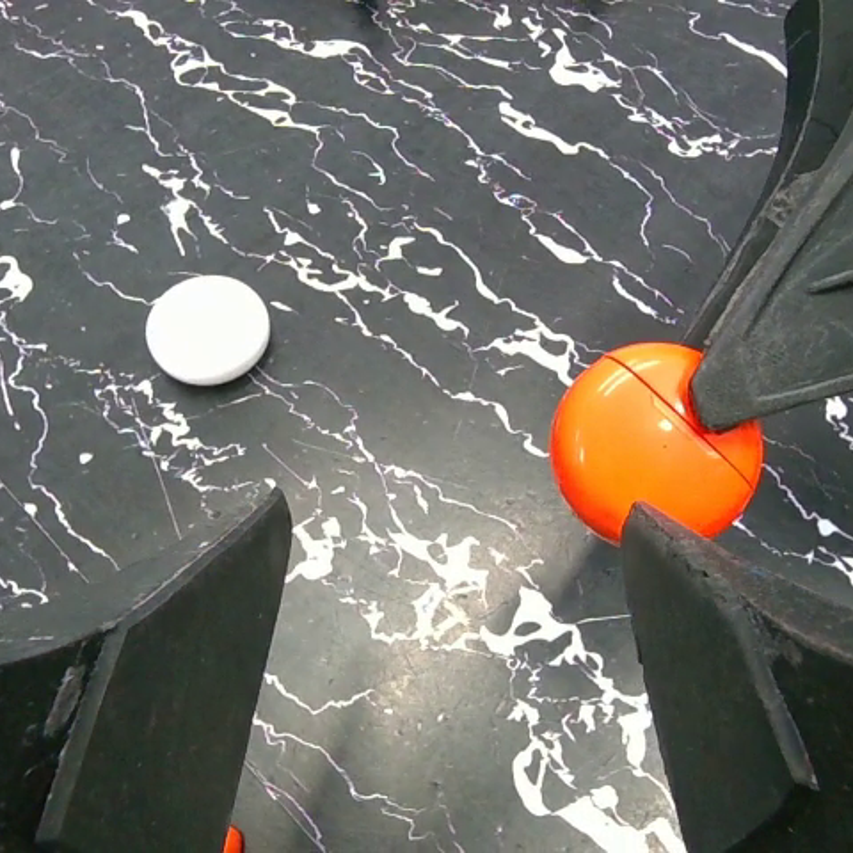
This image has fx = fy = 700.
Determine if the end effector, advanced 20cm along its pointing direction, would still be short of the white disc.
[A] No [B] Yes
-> A
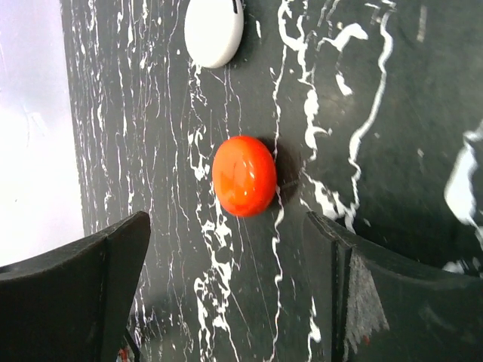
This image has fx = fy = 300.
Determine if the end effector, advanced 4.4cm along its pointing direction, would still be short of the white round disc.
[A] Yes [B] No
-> A
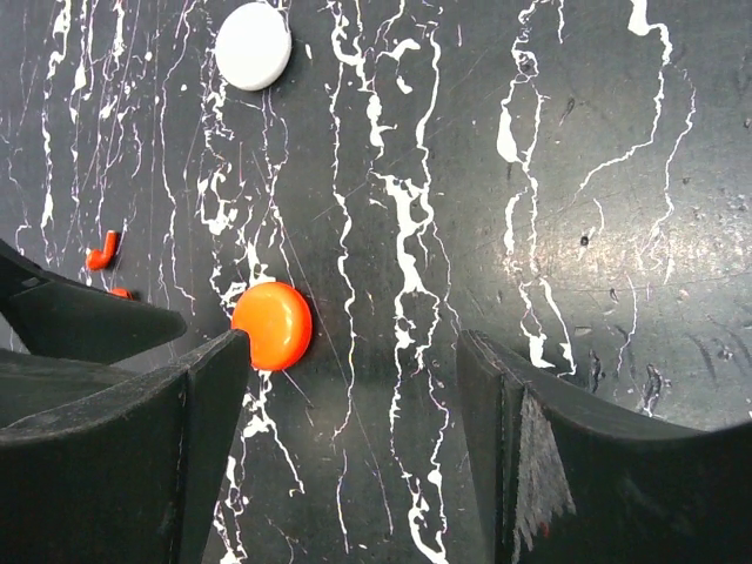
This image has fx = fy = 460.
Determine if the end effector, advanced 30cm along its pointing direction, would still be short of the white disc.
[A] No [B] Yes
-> A
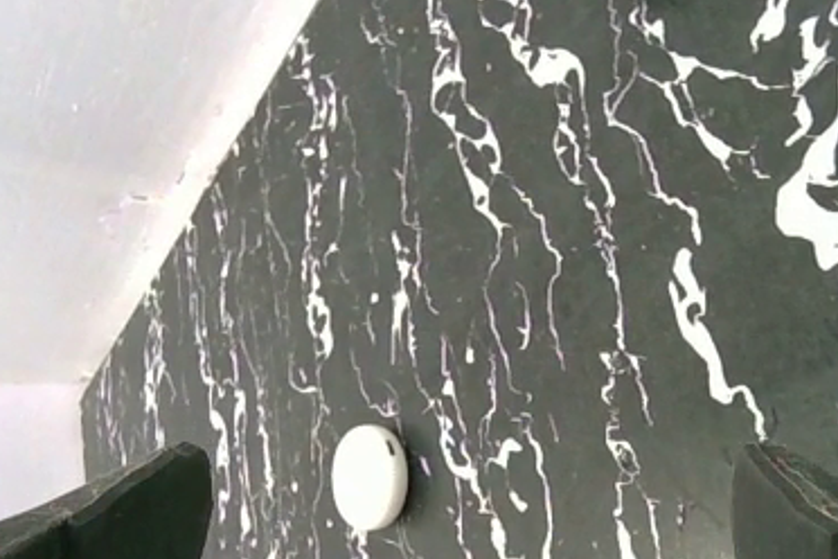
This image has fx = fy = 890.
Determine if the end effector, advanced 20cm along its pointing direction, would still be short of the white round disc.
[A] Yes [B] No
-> B
